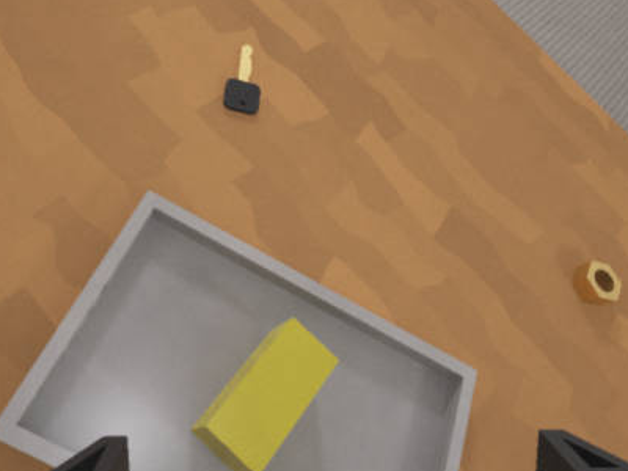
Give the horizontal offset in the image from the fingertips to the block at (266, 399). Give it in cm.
1.4cm left.
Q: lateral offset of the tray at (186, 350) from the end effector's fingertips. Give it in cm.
About 5.4cm left, I think.
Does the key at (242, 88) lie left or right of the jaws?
Confirmed: left.
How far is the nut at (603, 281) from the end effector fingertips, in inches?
13.8in.
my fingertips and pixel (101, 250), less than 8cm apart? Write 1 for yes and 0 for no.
0
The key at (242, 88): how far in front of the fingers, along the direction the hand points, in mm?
263mm forward.
